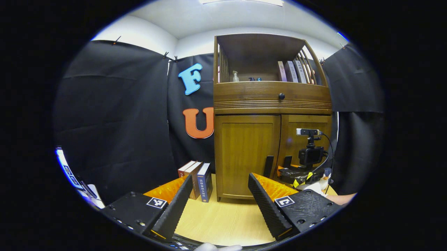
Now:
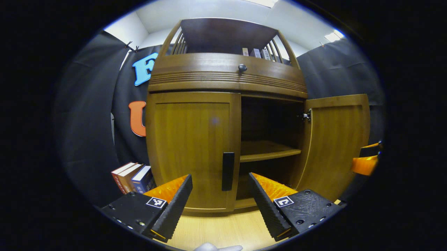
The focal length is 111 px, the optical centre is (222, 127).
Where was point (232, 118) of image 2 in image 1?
[274, 134]
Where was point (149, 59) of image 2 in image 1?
[194, 70]
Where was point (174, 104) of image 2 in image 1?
[235, 124]
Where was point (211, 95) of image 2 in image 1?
[260, 118]
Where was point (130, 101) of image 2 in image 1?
[184, 108]
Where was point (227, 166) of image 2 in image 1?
[268, 165]
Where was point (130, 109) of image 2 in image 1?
[184, 115]
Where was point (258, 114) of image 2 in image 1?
hidden
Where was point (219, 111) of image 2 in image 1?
[265, 129]
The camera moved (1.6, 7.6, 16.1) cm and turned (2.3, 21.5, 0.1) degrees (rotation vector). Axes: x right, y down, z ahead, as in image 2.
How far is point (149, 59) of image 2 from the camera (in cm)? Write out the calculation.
In image 1: (194, 70)
Lens distortion: too large to triangulate
Depth by eye ≈ 64.8 cm
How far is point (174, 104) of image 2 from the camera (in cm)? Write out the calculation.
In image 1: (235, 124)
Lens distortion: too large to triangulate
Depth by eye ≈ 27.9 cm
